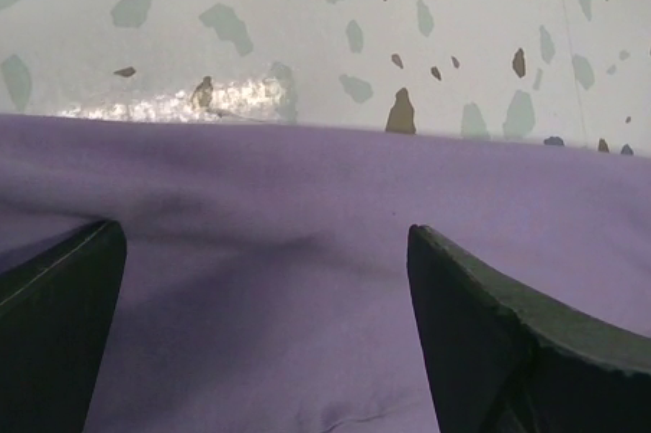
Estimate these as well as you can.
> How far would the fingers have to move in a straight line to touch the lavender cloth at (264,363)?
About 1.9 inches straight-line.
